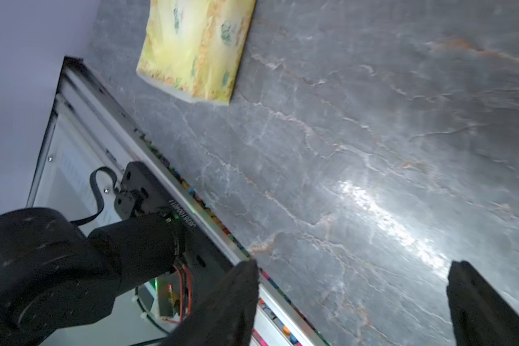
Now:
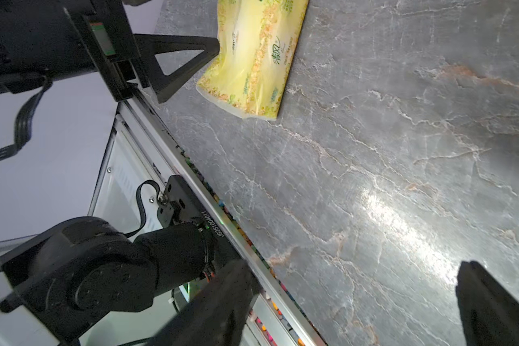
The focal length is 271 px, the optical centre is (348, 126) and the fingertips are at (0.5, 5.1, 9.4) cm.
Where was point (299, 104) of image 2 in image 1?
[282, 80]
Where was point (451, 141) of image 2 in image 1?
[447, 116]
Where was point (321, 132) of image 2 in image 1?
[307, 110]
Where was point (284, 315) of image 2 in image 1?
[267, 304]
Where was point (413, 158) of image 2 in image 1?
[408, 134]
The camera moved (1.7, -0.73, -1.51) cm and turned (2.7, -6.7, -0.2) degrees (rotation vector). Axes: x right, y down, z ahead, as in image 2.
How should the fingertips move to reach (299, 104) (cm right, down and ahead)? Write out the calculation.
In image 1: (282, 80)
Lens distortion: small
Without the rotation = (282, 80) rotated by (-2.7, 6.7, 0.2) degrees = (315, 94)
Disparity in x = 315 − 299 = 16 px
Pixels from centre = 315 − 348 = -33 px
Depth = (focal length × move right − pixels from centre × move ahead) / disparity = (271 × 1.7 − (-33) × (-1.51)) / 16 = (460.7 − 49.83) / 16 = 410.87 / 16 = 25.7 cm
Right of the camera = (x − centre x) × depth / focal length = (299 − 348) × 25.7 / 271 = -4.6 cm
Down from the camera = (y − centre y) × depth / focal length = (104 − 126) × 25.7 / 271 = -2.1 cm
Offset = (right, down, depth) − fingertips = (-4.6, -2.1, 25.7) − (0.5, 5.1, 9.4) = (-5.1, -7.2, 16.3) cm
Between the fingers? no
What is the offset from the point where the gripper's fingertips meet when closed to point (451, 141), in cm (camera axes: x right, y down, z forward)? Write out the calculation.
In image 1: (447, 116)
Lens distortion: small
Without the rotation = (447, 116) rotated by (-2.7, 6.7, 0.2) degrees = (485, 129)
Disparity in x = 485 − 451 = 34 px
Pixels from centre = 485 − 348 = 137 px
Depth = (focal length × move right − pixels from centre × move ahead) / disparity = (271 × 1.7 − 137 × (-1.51)) / 34 = (460.7 − (-206.87)) / 34 = 667.57 / 34 = 19.6 cm
Right of the camera = (x − centre x) × depth / focal length = (451 − 348) × 19.6 / 271 = 7.4 cm
Down from the camera = (y − centre y) × depth / focal length = (141 − 126) × 19.6 / 271 = 1.1 cm
Offset = (right, down, depth) − fingertips = (7.4, 1.1, 19.6) − (0.5, 5.1, 9.4) = (6.9, -4.0, 10.2) cm
Between the fingers? no
